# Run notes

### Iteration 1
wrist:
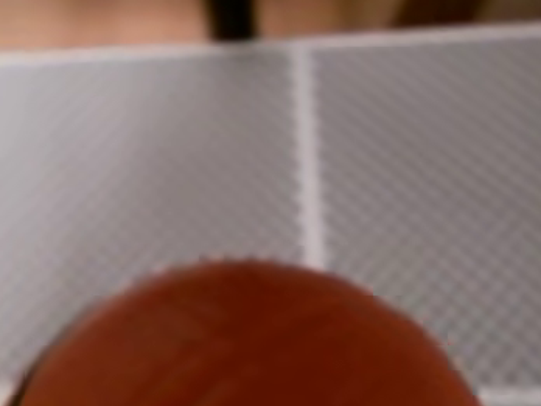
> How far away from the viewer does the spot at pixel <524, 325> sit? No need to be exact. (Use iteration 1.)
approx. 30 cm
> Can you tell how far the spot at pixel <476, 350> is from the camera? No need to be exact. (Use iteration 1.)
approx. 30 cm

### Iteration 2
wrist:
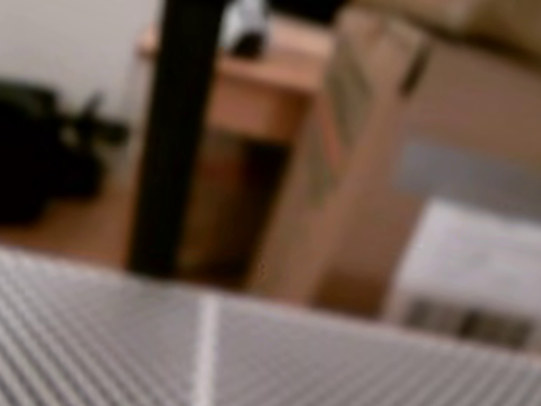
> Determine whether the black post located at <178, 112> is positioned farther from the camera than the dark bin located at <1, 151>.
nope
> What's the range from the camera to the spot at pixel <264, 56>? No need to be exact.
approx. 106 cm
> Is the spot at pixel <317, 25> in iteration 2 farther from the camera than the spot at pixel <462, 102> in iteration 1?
yep
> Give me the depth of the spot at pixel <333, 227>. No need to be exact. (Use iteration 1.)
approx. 31 cm
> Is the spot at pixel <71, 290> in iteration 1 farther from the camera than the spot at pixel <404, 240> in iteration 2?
nope
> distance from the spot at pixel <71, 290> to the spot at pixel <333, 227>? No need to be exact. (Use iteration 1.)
approx. 15 cm
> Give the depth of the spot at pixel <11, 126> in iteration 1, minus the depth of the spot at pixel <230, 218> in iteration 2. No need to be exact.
-86 cm
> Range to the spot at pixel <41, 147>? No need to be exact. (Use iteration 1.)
approx. 32 cm
